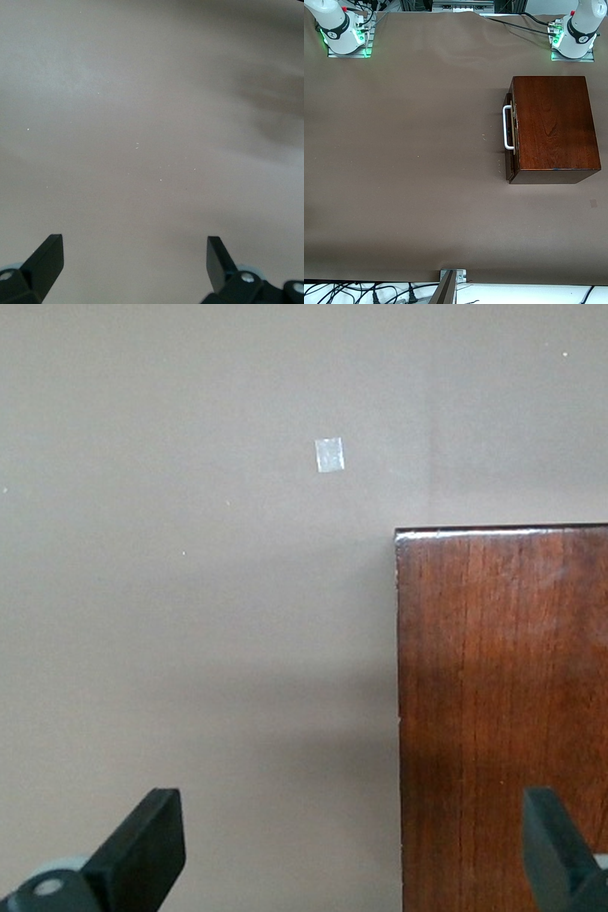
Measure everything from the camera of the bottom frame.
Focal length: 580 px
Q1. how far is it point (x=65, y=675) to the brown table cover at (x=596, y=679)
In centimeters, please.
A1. 49.0 centimetres

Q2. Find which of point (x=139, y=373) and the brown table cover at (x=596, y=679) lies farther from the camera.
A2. point (x=139, y=373)

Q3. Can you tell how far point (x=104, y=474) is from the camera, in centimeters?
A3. 57.2 centimetres

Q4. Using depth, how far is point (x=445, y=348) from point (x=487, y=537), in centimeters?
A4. 27.2 centimetres

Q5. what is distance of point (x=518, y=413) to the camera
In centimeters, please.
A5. 51.0 centimetres

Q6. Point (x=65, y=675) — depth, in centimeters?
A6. 59.9 centimetres

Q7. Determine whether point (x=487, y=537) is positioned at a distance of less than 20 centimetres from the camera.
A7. no

